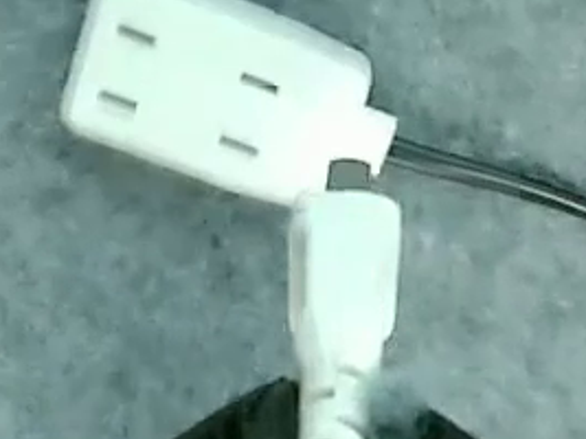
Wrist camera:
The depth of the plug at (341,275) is 13 centimetres.
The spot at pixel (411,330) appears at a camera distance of 20 centimetres.
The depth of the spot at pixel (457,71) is 18 centimetres.
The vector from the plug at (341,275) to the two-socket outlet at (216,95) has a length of 6 centimetres.
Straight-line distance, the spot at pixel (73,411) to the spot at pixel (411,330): 7 centimetres.
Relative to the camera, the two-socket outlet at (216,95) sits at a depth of 17 centimetres.
